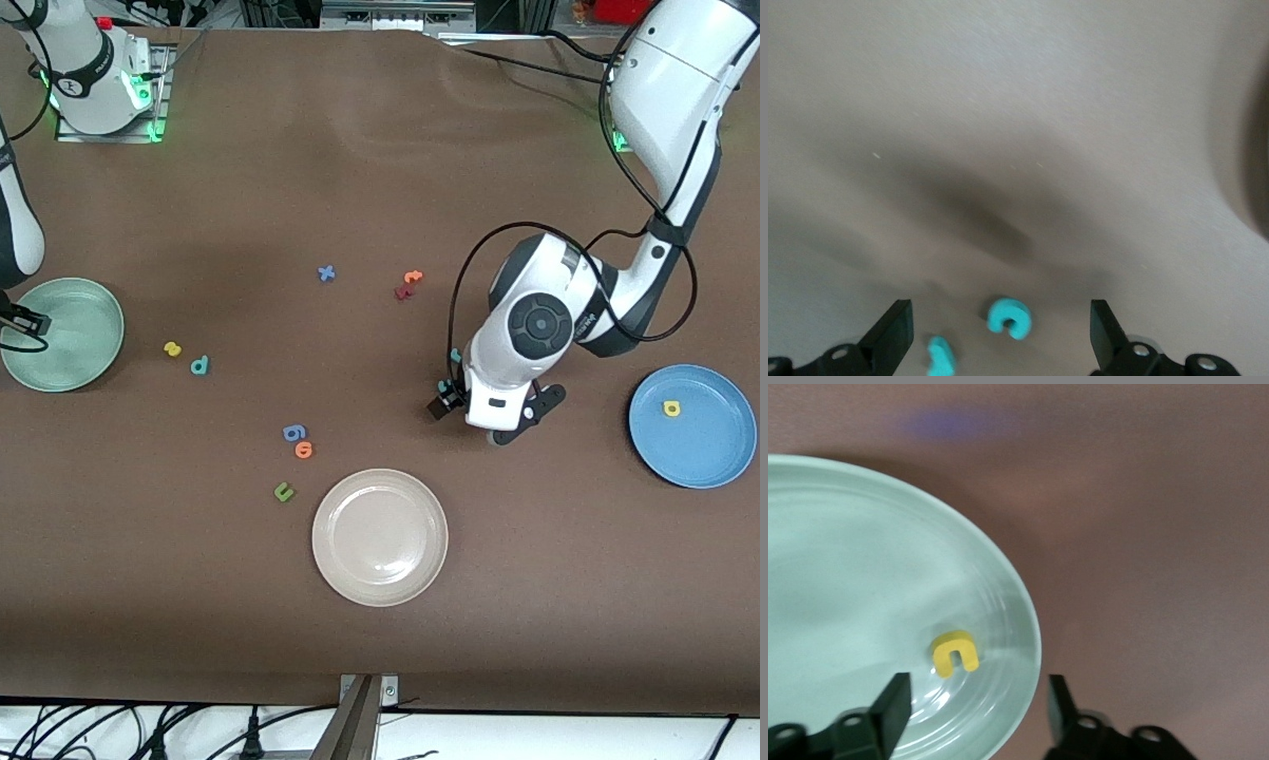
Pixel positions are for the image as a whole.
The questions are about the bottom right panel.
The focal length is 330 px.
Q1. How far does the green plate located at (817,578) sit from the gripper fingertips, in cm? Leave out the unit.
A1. 9.4

